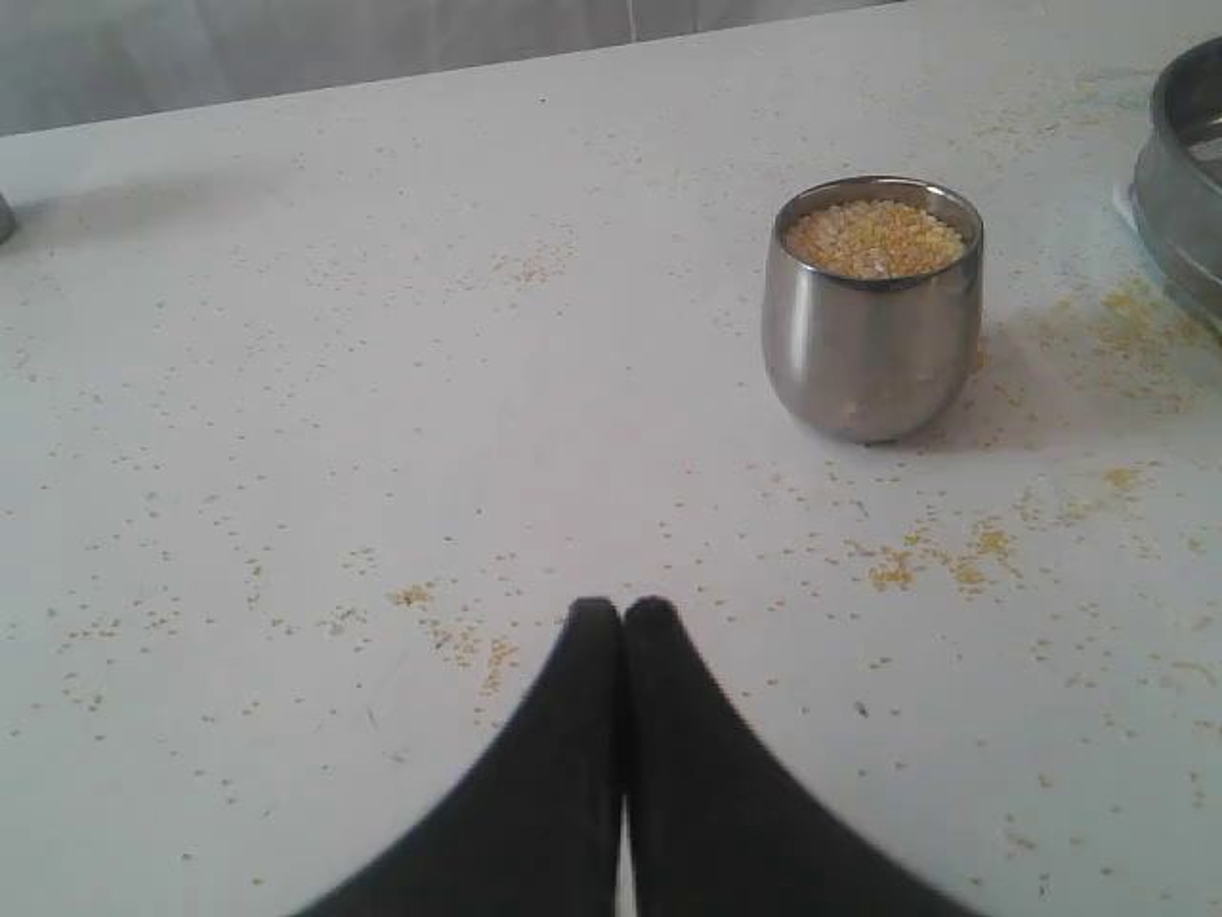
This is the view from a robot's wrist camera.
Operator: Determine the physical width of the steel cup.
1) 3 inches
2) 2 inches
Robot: 1
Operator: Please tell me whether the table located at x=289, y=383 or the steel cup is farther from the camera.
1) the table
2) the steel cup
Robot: 1
